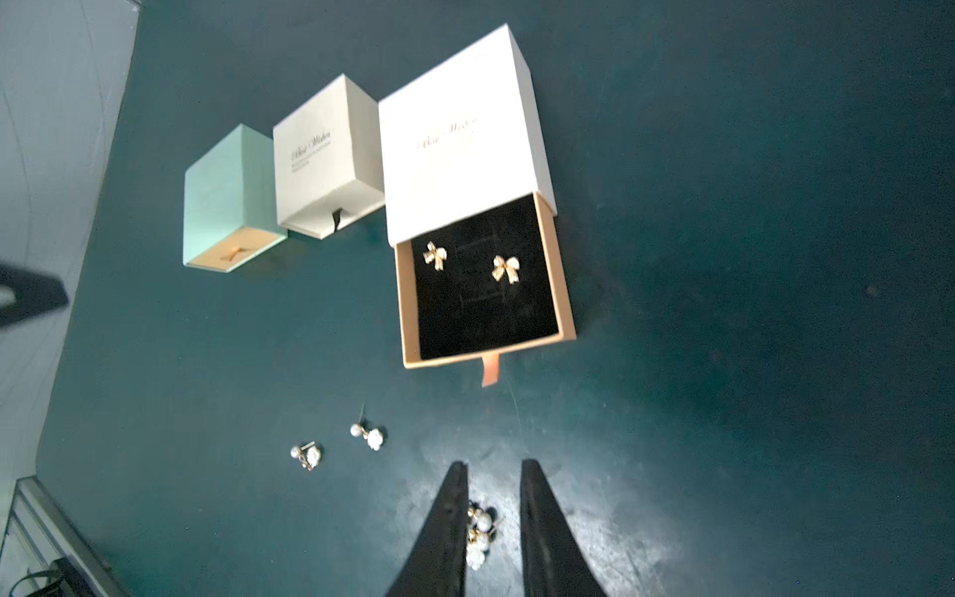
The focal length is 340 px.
[request] Determine the left-right offset of the mint box seen at (232, 202) from the fingertips. Reply in plain English.
[reply] Roughly 21.4 cm left.
[request] Is the cream box seen at (325, 154) on the left or right of the gripper as seen in the photo? Reply in plain English.
[reply] Left, as far as I can tell.
[request] how far away is the cream box seen at (325, 154) from the camera in this shot
Reply in plain English.
[reply] It's roughly 23.7 cm from the lens.
[request] Report the depth value at the mint box seen at (232, 202). Reply in plain English.
[reply] The camera is 28.2 cm from the mint box seen at (232, 202).
[request] From the wrist camera's point of view, how high or low is the mint box seen at (232, 202) relative to the gripper's aim? Reply in plain English.
[reply] Nudge it 2.8 cm up.
